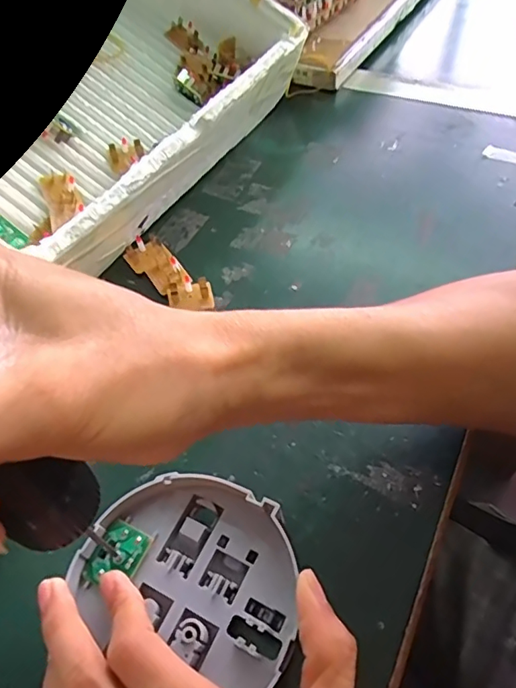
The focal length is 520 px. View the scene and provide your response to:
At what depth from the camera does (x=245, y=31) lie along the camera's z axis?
0.46 m

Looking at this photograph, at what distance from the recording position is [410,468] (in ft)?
0.92

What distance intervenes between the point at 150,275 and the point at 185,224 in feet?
0.20

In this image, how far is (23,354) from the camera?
121 mm

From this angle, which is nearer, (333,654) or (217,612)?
(333,654)

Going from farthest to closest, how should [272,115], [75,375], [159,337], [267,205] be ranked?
[272,115]
[267,205]
[159,337]
[75,375]

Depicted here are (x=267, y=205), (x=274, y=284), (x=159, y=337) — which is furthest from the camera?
(x=267, y=205)

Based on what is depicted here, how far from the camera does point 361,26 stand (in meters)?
0.53

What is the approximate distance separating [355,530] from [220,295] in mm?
178

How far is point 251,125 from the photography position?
46.7cm

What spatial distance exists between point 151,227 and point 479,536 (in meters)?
0.40

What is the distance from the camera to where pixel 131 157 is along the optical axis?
16.01 inches

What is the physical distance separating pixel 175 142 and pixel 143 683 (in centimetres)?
30.8

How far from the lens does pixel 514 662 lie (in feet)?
1.32

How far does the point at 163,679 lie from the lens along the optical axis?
19.1cm

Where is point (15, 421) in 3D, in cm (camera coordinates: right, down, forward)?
(-5.1, 1.6, 11.0)

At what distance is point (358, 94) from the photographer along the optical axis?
498 mm

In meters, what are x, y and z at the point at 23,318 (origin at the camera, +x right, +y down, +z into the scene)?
(-0.057, -0.006, 0.127)

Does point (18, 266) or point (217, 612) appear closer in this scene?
point (18, 266)

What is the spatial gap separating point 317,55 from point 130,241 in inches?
10.28

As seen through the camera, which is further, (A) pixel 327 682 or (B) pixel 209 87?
(B) pixel 209 87

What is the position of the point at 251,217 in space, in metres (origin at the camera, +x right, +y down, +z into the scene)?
(-0.005, -0.099, 0.409)

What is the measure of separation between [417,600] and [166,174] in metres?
0.30
